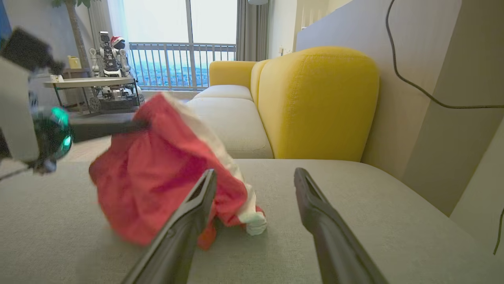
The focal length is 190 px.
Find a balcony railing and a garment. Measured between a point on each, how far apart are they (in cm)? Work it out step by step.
Balcony railing: at (170, 64), depth ≈ 375.7 cm
Garment: at (146, 172), depth ≈ 24.6 cm
Gap across the image ≈ 235.0 cm
Depth gap = 375.7 − 24.6 = 351.1 cm
Straight-line distance = √(gap across the image² + depth gap²) = √(235.0² + 351.1²) = 422.5 cm
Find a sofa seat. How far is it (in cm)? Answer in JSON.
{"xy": [230, 114], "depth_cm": 107.9}
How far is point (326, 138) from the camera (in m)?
0.659
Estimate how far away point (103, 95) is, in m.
2.670
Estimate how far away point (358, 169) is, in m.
0.527
